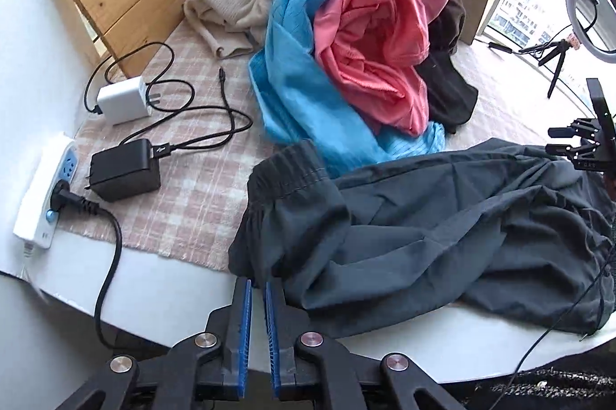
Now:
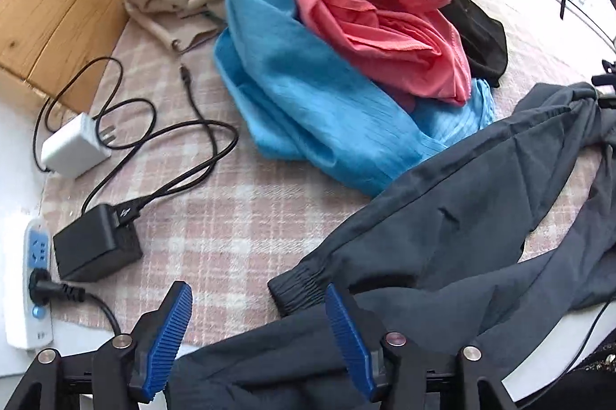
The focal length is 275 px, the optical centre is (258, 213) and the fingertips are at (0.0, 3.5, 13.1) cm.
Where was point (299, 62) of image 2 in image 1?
[305, 83]
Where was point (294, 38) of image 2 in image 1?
[306, 67]
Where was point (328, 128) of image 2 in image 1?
[314, 126]
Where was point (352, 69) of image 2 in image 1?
[338, 94]
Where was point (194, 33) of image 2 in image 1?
[234, 46]
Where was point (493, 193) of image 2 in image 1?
[428, 196]
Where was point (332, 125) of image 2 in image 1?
[317, 125]
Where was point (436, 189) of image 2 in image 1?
[381, 182]
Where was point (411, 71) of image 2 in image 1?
[378, 104]
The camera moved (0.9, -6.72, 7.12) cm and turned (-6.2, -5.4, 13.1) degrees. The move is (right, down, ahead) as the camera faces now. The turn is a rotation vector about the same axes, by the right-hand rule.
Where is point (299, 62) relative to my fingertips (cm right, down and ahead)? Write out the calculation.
In image 1: (305, 83)
Lens distortion: too large to triangulate
Depth ≈ 15.9 cm
Right of the camera ≈ 2.6 cm
Down from the camera ≈ -9.8 cm
Offset = (right, down, depth) - fingertips = (2.6, -9.8, 15.9) - (0.0, 3.5, 13.1) = (2.6, -13.3, 2.8) cm
Between the fingers? no
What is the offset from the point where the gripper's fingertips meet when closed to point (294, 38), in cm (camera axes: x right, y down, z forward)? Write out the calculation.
In image 1: (306, 67)
Lens distortion: too large to triangulate
Depth ≈ 14.8 cm
Right of the camera ≈ 2.3 cm
Down from the camera ≈ -11.1 cm
Offset = (right, down, depth) - fingertips = (2.3, -11.1, 14.8) - (0.0, 3.5, 13.1) = (2.3, -14.6, 1.7) cm
Between the fingers? no
